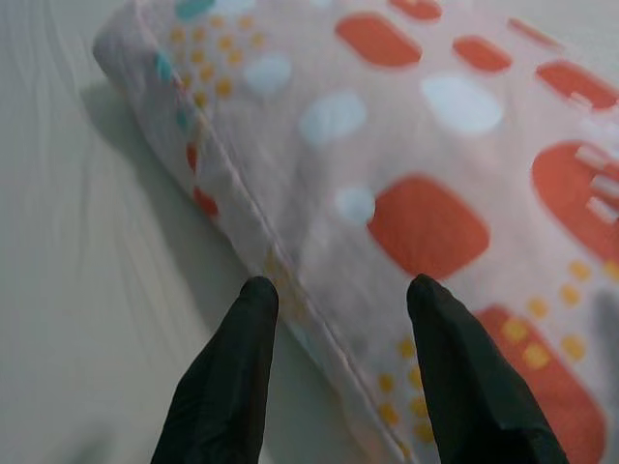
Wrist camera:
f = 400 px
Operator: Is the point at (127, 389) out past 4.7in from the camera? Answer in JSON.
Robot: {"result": true}
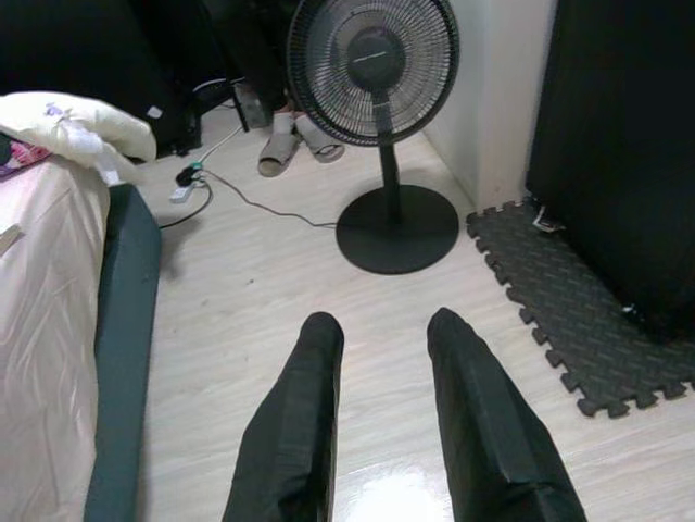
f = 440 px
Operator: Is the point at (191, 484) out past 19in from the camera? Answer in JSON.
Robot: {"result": true}
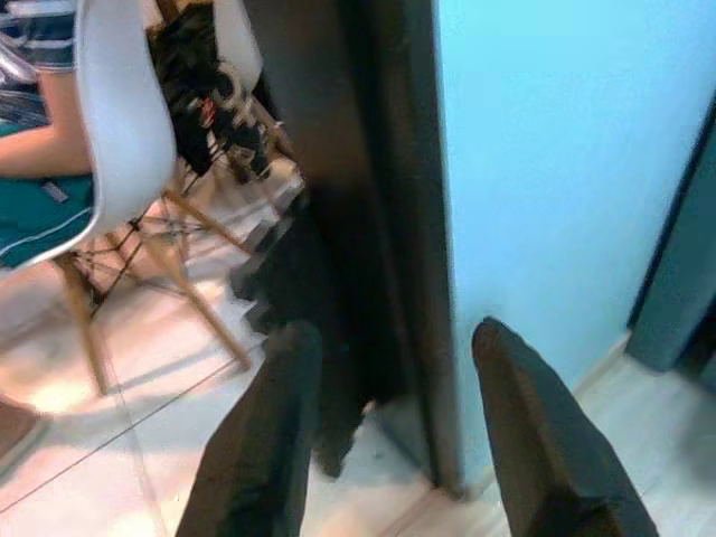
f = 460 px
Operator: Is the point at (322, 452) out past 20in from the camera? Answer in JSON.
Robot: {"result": true}
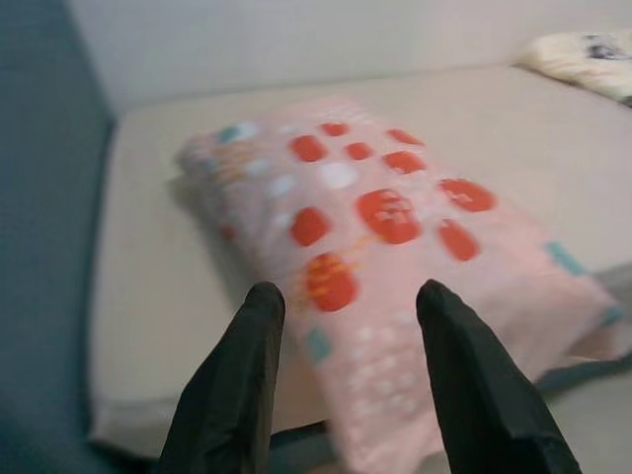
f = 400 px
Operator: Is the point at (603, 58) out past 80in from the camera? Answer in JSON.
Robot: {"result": false}
